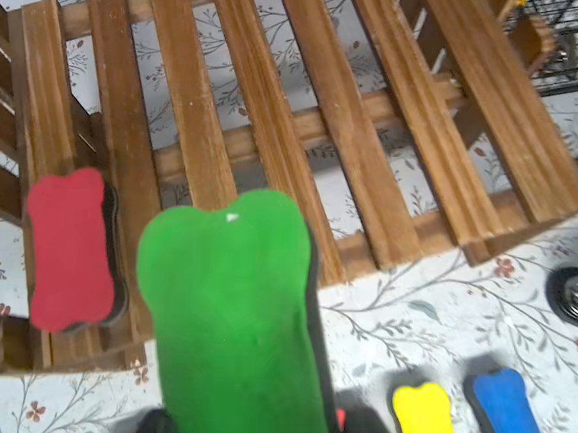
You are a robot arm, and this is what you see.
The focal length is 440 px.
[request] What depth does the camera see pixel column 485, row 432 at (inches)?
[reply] 13.2 inches
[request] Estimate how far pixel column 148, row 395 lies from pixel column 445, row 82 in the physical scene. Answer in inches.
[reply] 11.6 inches
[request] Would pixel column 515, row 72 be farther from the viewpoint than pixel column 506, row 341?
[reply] no
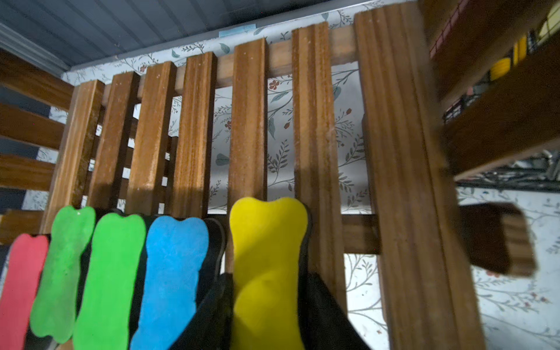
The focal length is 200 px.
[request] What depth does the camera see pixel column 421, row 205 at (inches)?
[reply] 3.6 inches
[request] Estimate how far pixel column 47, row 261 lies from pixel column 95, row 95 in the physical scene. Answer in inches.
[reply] 5.1 inches
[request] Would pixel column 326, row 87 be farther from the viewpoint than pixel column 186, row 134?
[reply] no
